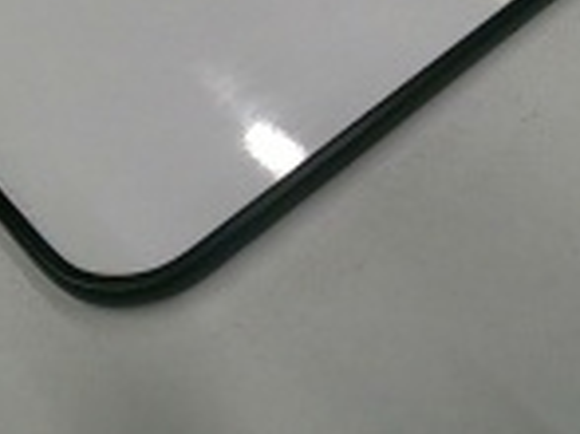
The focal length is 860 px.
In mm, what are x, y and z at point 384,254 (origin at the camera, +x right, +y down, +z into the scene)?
(16, 6, 149)

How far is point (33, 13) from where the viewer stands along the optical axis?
0.627ft

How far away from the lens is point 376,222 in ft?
0.503

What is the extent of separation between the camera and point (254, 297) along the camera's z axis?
147 mm

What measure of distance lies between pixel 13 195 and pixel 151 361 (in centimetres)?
4.5

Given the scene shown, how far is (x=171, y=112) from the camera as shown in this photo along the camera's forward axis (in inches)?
6.66

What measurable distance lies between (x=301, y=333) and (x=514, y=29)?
0.079 m

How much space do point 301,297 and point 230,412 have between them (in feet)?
0.074

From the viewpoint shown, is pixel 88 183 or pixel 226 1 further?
pixel 226 1

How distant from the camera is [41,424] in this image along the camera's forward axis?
139 mm

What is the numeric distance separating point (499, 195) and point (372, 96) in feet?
0.101

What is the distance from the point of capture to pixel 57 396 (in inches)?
5.55

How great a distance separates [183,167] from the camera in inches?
6.32

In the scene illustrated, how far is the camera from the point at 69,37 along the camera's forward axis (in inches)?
7.28

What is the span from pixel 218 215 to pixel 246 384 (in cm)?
3.2

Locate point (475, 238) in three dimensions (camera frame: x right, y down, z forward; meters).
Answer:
(0.031, 0.003, 0.149)

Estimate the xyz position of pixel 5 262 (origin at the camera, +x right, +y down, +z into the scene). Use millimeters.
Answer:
(-52, 8, 157)

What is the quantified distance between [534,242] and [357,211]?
31 millimetres

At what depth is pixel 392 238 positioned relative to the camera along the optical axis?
0.496ft

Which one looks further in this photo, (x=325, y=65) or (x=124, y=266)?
(x=325, y=65)
